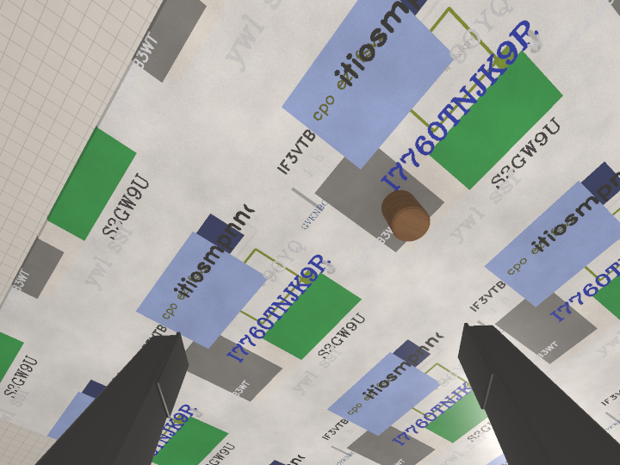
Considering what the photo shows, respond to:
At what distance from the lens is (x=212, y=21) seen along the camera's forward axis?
19.5 cm

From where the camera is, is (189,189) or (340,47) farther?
(189,189)

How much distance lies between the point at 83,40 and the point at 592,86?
0.877 m

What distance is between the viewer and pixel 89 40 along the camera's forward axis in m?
0.761

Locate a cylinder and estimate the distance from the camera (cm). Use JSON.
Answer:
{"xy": [405, 215], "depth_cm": 21.6}

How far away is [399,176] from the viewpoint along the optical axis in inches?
9.31

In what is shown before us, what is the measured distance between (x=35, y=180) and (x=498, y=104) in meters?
0.999

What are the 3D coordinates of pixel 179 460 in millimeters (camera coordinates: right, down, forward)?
(-119, 208, 346)

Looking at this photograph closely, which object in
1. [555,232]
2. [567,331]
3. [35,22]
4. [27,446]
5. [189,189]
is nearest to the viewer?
[189,189]

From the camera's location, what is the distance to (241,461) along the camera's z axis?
0.350 meters

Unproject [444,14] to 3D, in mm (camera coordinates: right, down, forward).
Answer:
(71, -114, 198)

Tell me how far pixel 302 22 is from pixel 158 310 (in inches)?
8.26

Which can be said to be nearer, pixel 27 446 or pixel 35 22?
pixel 35 22

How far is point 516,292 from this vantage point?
0.280m

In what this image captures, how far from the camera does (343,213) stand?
24.5 cm

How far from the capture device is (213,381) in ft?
1.000

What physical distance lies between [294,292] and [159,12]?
0.608ft

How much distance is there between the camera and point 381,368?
1.008 feet
